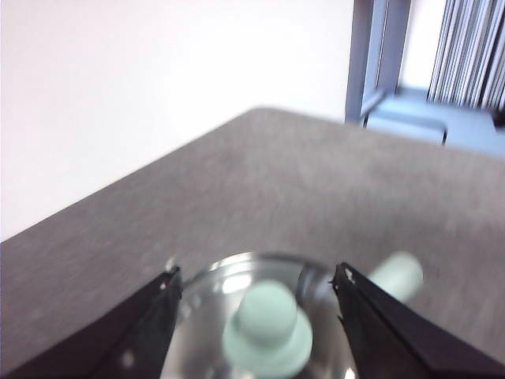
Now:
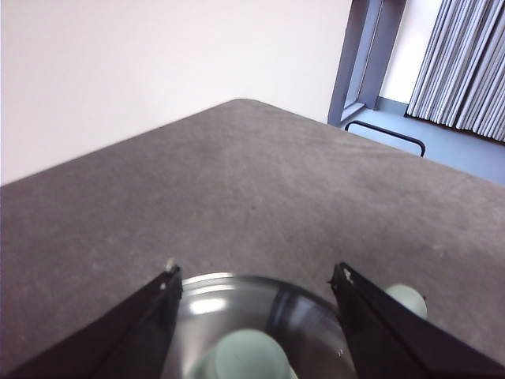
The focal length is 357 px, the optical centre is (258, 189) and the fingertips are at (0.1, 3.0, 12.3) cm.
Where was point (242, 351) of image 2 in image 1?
[264, 299]
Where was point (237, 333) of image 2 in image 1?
[260, 288]
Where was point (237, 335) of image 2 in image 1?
[260, 289]
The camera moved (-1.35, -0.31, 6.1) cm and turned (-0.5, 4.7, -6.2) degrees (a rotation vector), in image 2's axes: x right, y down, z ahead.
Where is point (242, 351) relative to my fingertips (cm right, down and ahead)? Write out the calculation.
In image 1: (264, 299)
Lens distortion: small
Without the rotation = (264, 299) rotated by (0.5, -4.7, 6.2) degrees = (223, 294)
Parallax in y = 294 − 351 = -57 px
Pixels from centre = 294 − 189 = 105 px
Depth = (focal length × move down − pixels from centre × move ahead) ÷ parallax = (357 × (-0.31) − 105 × 6.1) ÷ (-57) = (-110.67 − 640.5) ÷ (-57) = -751.17 ÷ (-57) = 13.2 cm
Right of the camera = (x − centre x) × depth ÷ focal length = (242 − 258) × 13.2 ÷ 357 = -0.6 cm
Down from the camera = (y − centre y) × depth ÷ focal length = (351 − 189) × 13.2 ÷ 357 = 6.0 cm
Offset = (right, down, depth) − fingertips = (-0.6, 6.0, 13.2) − (0.1, 3.0, 12.3) = (-0.7, 3.0, 0.9) cm
Between the fingers? no
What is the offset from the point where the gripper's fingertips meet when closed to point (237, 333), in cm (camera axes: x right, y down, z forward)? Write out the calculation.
In image 1: (260, 288)
Lens distortion: small
Without the rotation = (260, 288) rotated by (0.5, -4.7, 6.2) degrees = (220, 283)
Parallax in y = 283 − 333 = -50 px
Pixels from centre = 283 − 189 = 94 px
Depth = (focal length × move down − pixels from centre × move ahead) ÷ parallax = (357 × (-0.31) − 94 × 6.1) ÷ (-50) = (-110.67 − 573.4) ÷ (-50) = -684.07 ÷ (-50) = 13.7 cm
Right of the camera = (x − centre x) × depth ÷ focal length = (237 − 258) × 13.7 ÷ 357 = -0.8 cm
Down from the camera = (y − centre y) × depth ÷ focal length = (333 − 189) × 13.7 ÷ 357 = 5.5 cm
Offset = (right, down, depth) − fingertips = (-0.8, 5.5, 13.7) − (0.1, 3.0, 12.3) = (-0.9, 2.5, 1.4) cm
Between the fingers? no
